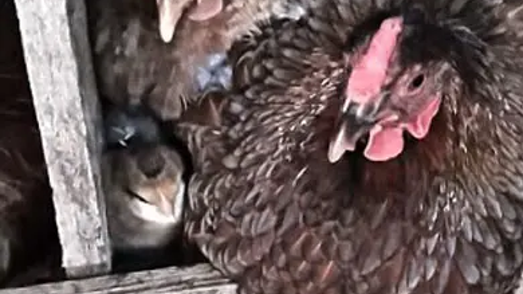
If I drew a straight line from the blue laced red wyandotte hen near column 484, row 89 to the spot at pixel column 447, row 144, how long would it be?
about 3.2 cm
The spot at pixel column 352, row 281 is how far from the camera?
about 87.2 cm
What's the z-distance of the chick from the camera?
about 89.8 cm
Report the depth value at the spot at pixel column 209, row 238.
about 89.4 cm
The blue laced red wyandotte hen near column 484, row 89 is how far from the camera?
about 85.6 cm
